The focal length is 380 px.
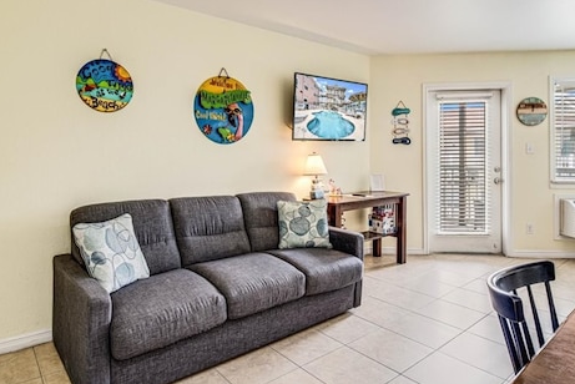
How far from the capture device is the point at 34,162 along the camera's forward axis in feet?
7.78

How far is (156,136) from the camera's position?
2.90m

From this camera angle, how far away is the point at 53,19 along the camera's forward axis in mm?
2359

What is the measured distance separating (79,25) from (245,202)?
69.6 inches

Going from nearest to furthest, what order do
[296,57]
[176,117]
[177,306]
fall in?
[177,306], [176,117], [296,57]

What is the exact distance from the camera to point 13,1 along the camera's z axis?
2.21m

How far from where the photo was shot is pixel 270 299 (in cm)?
241

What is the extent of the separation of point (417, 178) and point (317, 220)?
197cm

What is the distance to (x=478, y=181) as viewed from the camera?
15.4 ft

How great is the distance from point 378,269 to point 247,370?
2184 millimetres

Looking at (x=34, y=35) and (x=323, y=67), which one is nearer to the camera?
(x=34, y=35)

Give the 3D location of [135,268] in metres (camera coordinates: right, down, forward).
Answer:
(-0.92, 0.46, 2.30)

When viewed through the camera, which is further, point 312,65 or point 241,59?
point 312,65

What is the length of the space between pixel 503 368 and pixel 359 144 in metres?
2.74

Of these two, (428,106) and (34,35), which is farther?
(428,106)

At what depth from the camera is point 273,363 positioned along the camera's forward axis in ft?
7.66

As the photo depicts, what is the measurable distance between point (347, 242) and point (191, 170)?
4.56ft

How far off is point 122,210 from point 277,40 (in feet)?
7.12

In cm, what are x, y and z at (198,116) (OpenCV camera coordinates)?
(-74, -63, 312)

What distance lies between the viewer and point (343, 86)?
4072 millimetres

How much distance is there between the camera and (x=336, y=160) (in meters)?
4.33

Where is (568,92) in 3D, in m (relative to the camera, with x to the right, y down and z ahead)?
(3.22, -1.15, 4.52)

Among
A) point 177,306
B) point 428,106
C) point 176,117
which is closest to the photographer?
point 177,306
